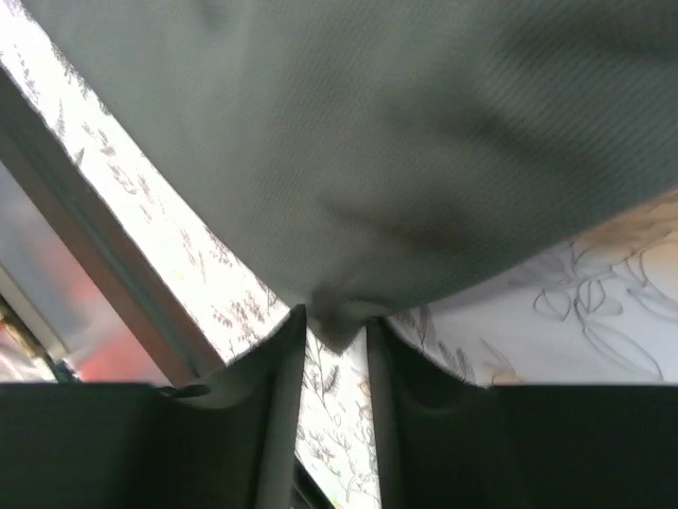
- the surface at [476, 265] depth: 96mm.
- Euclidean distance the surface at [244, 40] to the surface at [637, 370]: 125mm.
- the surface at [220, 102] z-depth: 114mm.
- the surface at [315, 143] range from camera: 103mm.
